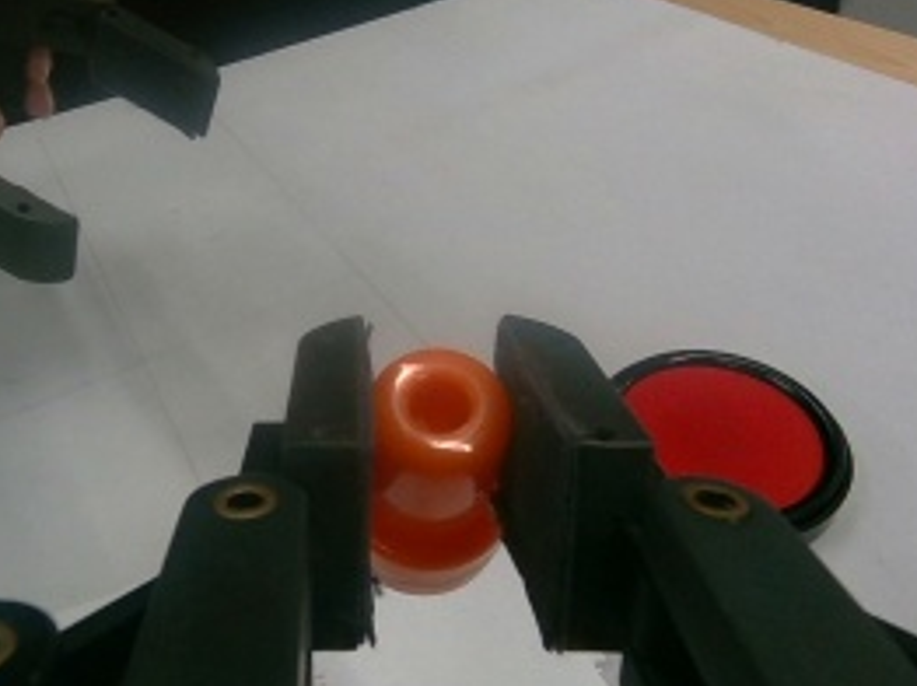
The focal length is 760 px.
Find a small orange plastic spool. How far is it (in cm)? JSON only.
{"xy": [442, 407], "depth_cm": 9.0}
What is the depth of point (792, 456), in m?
0.208
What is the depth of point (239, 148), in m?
0.405
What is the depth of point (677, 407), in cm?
22.6
